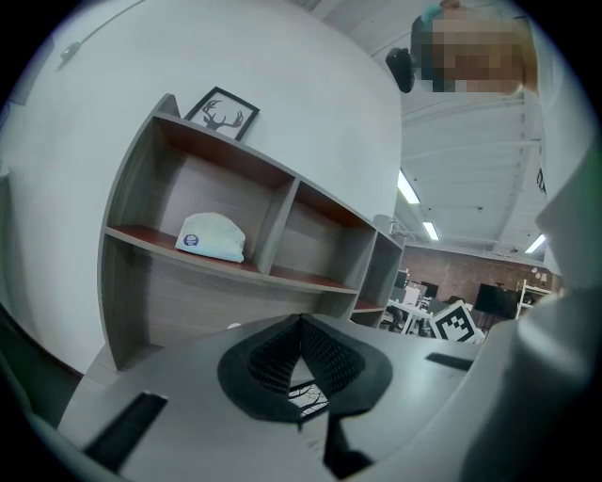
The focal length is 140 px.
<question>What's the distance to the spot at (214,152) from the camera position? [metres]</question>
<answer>About 0.239 metres from the camera.</answer>
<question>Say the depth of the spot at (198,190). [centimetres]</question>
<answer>That's 29.0 centimetres.</answer>
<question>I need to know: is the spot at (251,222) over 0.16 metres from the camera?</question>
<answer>Yes.</answer>
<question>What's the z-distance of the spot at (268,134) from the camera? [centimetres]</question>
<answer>35.6 centimetres or so.</answer>
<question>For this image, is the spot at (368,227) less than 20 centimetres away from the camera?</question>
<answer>No.</answer>
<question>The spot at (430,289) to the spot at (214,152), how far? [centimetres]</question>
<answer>484.8 centimetres or so.</answer>
